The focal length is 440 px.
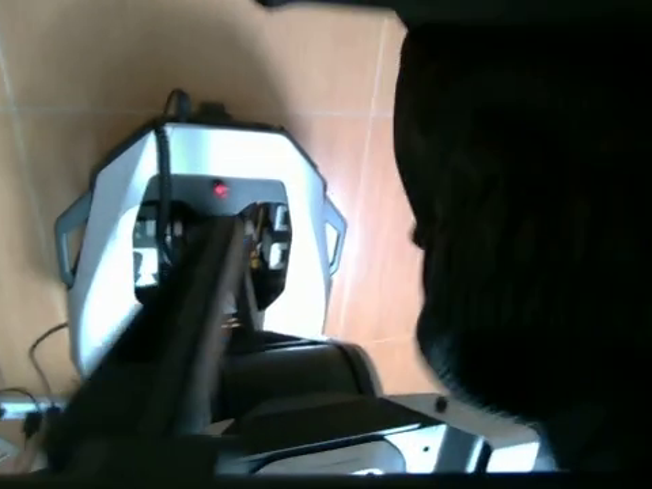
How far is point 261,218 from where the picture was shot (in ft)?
3.417

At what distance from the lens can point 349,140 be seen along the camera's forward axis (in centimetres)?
120.8

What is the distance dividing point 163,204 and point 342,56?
573mm

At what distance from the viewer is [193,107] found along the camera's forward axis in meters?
1.011

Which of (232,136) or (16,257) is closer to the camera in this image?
(232,136)

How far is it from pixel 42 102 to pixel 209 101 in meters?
0.344

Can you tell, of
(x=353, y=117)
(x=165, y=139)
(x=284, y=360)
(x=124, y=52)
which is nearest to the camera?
(x=284, y=360)

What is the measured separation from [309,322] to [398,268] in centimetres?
46.3

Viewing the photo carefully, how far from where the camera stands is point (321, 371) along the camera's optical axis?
0.418 meters

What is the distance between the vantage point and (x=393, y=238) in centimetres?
140.6

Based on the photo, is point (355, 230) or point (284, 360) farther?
point (355, 230)

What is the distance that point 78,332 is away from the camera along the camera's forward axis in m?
0.942

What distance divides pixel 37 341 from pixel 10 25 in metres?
0.760

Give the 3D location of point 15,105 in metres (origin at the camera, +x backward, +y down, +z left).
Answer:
(-0.918, -0.289, 0.644)

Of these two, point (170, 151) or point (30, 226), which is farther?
point (30, 226)

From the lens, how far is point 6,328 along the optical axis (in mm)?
1115

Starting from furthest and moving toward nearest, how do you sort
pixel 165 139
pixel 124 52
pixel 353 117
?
pixel 353 117
pixel 124 52
pixel 165 139

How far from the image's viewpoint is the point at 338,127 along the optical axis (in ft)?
3.867

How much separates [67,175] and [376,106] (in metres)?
0.775

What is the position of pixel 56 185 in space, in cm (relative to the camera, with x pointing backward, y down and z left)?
(-100.9, -13.5, 61.3)

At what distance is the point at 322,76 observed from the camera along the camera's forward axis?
1106 mm

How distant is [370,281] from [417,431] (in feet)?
3.623

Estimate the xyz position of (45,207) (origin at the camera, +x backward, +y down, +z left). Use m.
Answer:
(-1.021, -0.086, 0.646)
